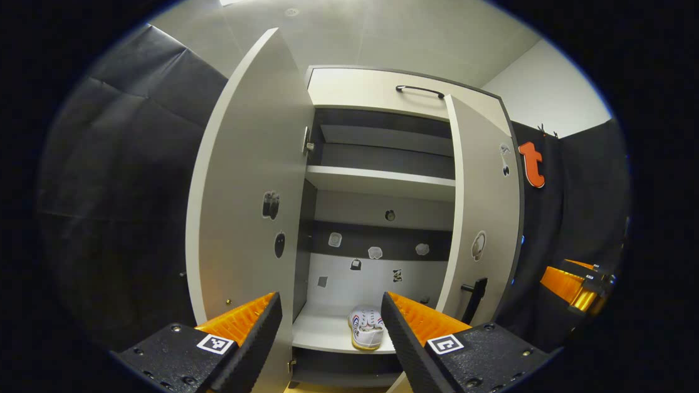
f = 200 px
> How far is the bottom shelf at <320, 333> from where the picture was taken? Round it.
42 cm
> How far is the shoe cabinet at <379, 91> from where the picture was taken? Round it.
41 cm
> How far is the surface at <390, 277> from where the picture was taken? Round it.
64 cm
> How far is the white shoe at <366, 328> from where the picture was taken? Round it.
40 cm
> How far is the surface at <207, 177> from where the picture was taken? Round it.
12 cm
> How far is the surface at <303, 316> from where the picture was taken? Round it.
50 cm
